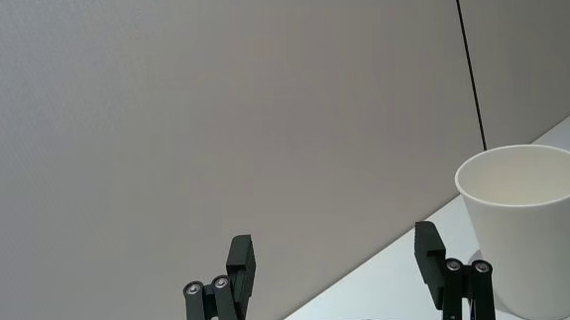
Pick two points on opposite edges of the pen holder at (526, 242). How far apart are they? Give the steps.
Actual size ≈ 13.0 cm
Edge pixels: (514, 314), (524, 144)
Size in pixels = √((524 − 514)² + (314 − 144)²) = 170 px
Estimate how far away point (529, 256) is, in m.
0.259
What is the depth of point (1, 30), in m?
0.241
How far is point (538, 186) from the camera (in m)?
0.303
